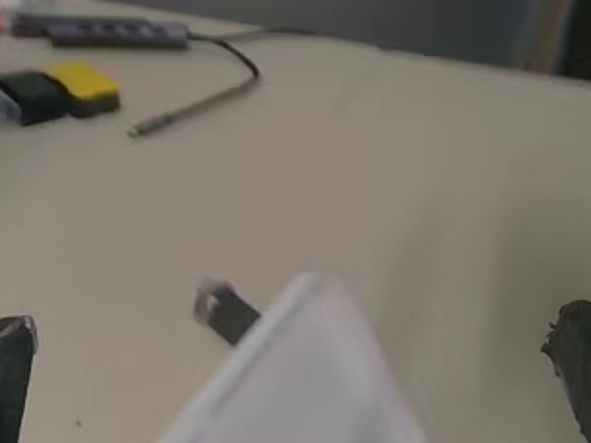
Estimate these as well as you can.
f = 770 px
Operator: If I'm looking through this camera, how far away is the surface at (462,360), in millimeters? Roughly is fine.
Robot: approximately 342 mm
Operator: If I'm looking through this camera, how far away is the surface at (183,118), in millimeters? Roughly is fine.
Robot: approximately 552 mm
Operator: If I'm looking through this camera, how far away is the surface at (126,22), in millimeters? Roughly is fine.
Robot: approximately 697 mm
